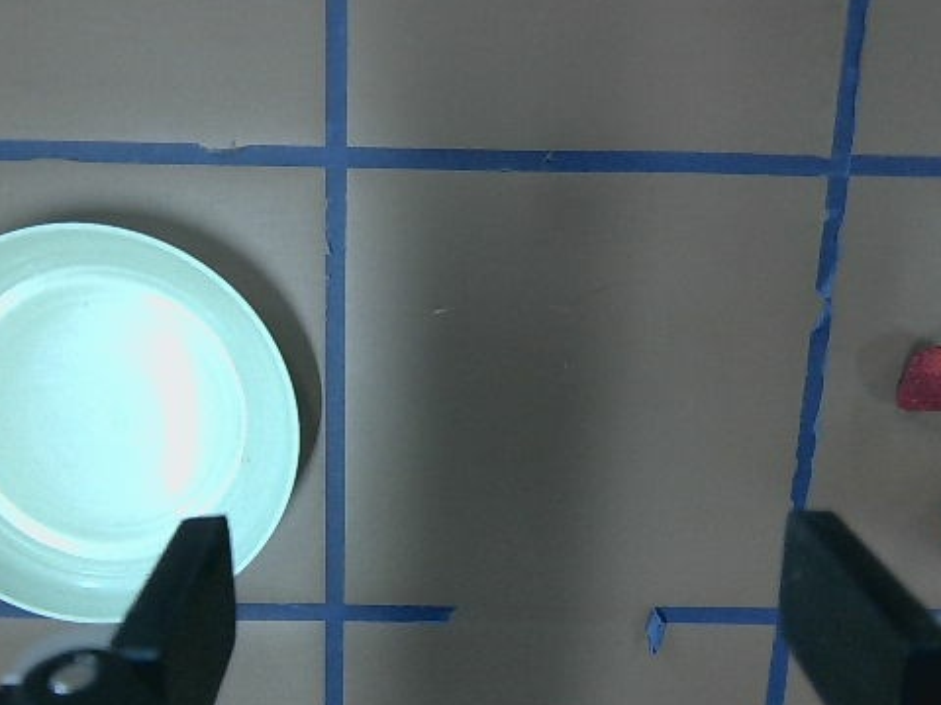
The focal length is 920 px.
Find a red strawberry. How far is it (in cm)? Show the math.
Location: (940, 380)
Edge pixels: (939, 345), (939, 410)
Size in the image = 410 - 345 = 65 px
Real size ≈ 3.1 cm
Distance = focal length · real size / size in the image = 920 · 3.1 / 65 = 43.9 cm
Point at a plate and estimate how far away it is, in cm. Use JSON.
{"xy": [85, 394], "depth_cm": 44.6}
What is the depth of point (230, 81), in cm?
42.0
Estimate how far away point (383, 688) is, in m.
0.489
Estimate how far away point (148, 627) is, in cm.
11.2
